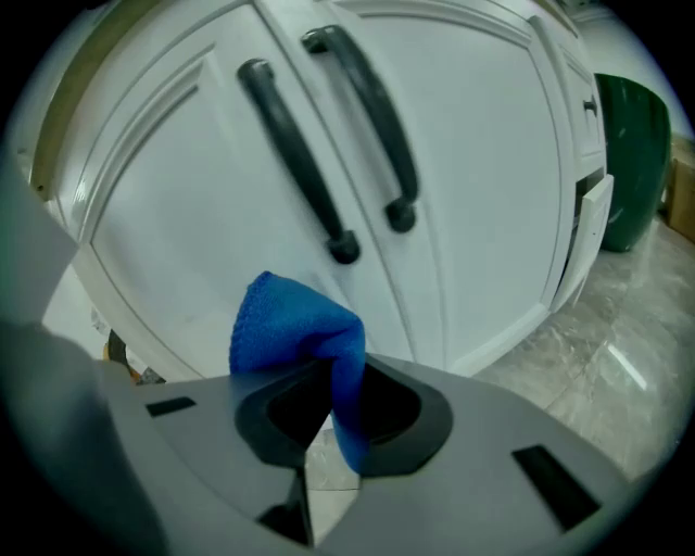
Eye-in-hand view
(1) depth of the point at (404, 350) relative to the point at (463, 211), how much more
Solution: Behind the point at (463, 211), at a greater camera distance, sits the point at (404, 350), by 6.5 centimetres.
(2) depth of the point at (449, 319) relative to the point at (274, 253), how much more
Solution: Behind the point at (274, 253), at a greater camera distance, sits the point at (449, 319), by 5.9 centimetres.
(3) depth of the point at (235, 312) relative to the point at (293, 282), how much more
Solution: Behind the point at (293, 282), at a greater camera distance, sits the point at (235, 312), by 2.3 centimetres.
